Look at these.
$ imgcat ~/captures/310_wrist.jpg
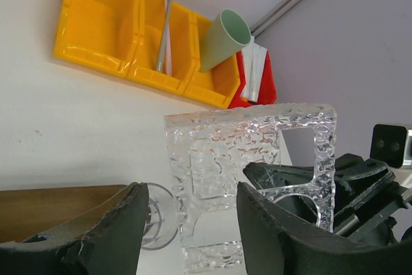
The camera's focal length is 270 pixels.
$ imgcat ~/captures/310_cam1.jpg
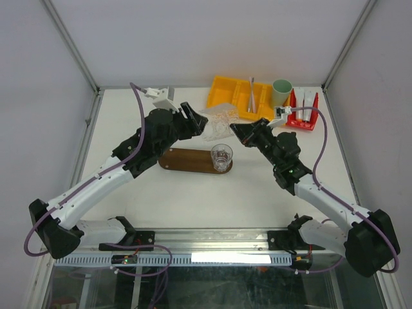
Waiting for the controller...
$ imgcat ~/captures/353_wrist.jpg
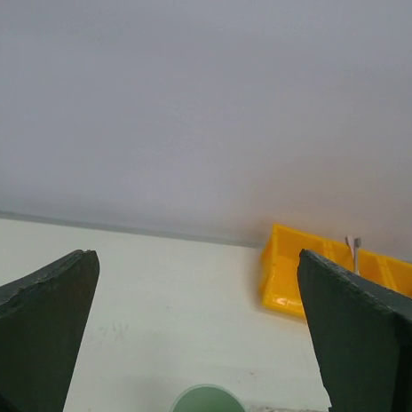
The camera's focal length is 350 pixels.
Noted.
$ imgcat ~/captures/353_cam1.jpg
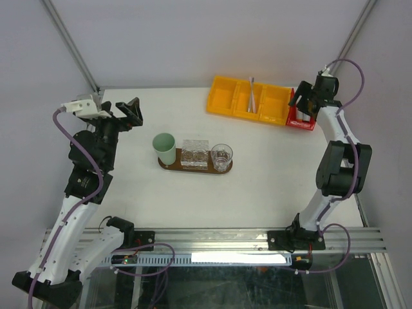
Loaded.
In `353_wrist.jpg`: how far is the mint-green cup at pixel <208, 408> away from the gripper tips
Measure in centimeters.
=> 29.8 cm
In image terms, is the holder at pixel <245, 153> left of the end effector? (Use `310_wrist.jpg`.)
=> no
